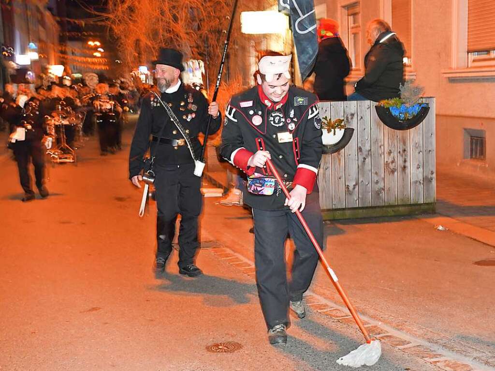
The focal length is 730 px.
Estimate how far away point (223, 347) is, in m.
4.88
